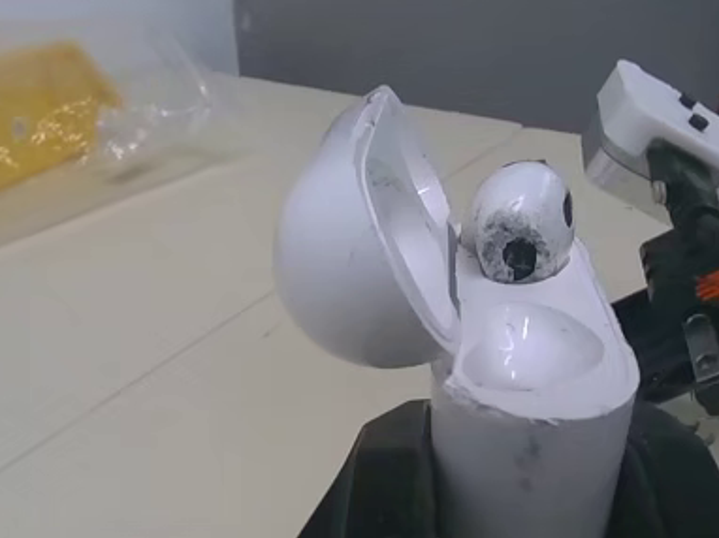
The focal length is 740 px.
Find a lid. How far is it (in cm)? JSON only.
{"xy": [366, 239], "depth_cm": 6.5}
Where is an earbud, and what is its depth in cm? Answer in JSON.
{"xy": [520, 224], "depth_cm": 7.8}
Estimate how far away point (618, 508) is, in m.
0.078
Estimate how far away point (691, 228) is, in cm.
17.7
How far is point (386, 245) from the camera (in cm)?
6.6
